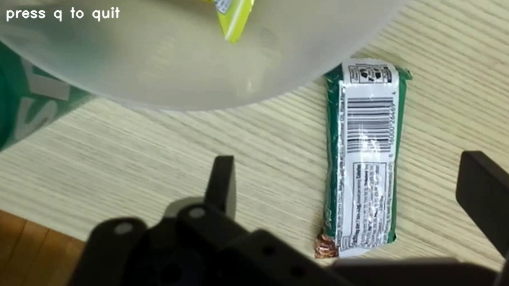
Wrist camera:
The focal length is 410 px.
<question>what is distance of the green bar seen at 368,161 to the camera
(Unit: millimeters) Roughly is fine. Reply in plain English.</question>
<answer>It's about 233 millimeters away.</answer>
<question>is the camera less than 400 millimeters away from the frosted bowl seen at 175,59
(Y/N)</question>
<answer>Y</answer>
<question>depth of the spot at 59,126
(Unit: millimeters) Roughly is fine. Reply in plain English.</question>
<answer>256 millimeters or so.</answer>
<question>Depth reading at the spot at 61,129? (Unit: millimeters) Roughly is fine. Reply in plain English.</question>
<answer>The depth is 257 millimeters.</answer>
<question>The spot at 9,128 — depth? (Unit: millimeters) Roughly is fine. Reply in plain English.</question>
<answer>Somewhere near 155 millimeters.</answer>
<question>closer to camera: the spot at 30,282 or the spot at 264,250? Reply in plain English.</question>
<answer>The spot at 264,250, it seems.</answer>
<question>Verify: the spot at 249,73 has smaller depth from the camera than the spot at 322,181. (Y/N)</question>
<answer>Y</answer>
